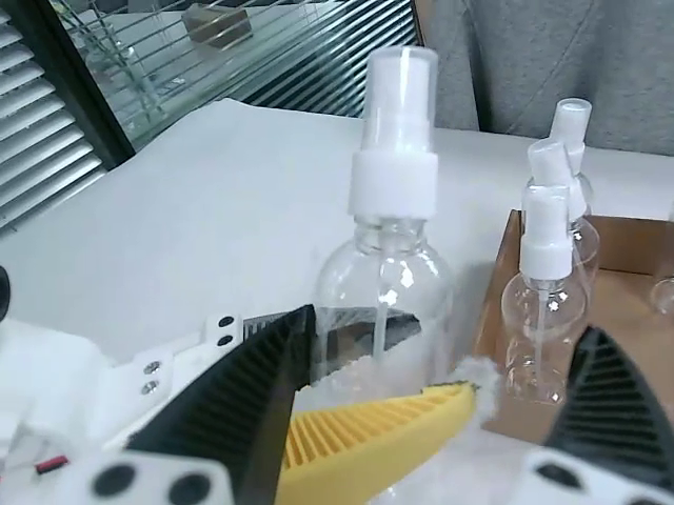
Tell me which of the point at (124, 161) and the bottle at (390, 283) sits nearer to the lens. Use a full sentence. Of the point at (124, 161) and the bottle at (390, 283), the shallower in depth is the bottle at (390, 283).
Depth of the point at (48, 282) from the viewer (m)? Use a full sentence. The point at (48, 282) is at a depth of 0.509 meters.
What is the depth value of the point at (118, 49) (m)? Use a full sentence. Measured from the camera, the point at (118, 49) is 0.740 meters away.
What is the depth value of the point at (405, 148) (m)? Use a full sentence. The depth of the point at (405, 148) is 0.106 meters.
